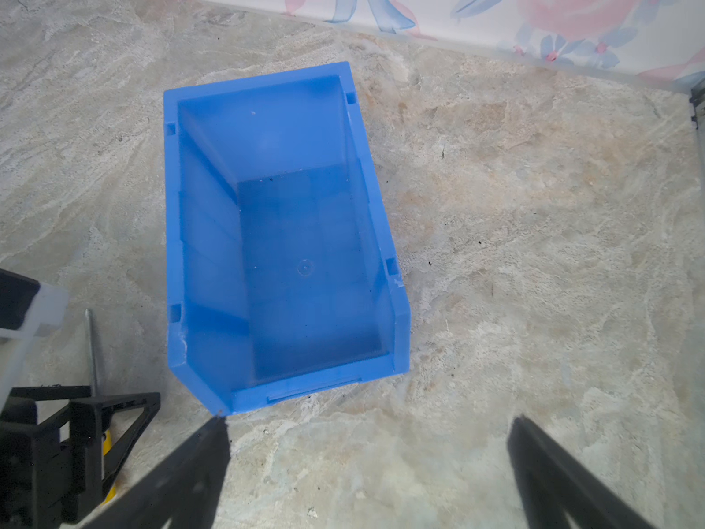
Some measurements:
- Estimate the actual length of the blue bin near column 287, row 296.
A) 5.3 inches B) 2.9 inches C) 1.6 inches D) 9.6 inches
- D
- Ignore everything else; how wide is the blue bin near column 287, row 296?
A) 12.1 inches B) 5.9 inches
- B
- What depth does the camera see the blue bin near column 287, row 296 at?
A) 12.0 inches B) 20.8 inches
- A
